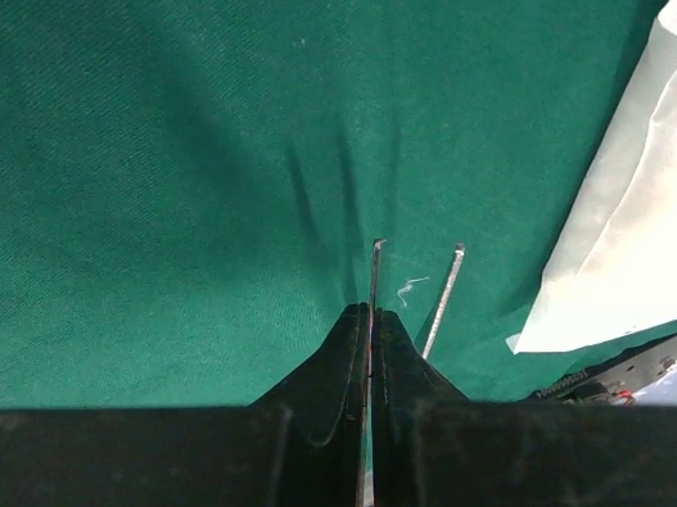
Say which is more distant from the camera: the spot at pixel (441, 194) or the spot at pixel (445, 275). The spot at pixel (445, 275), I'd say.
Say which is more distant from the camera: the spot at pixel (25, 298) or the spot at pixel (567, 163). The spot at pixel (567, 163), I'd say.
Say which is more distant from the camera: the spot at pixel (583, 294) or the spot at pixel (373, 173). The spot at pixel (583, 294), I'd say.
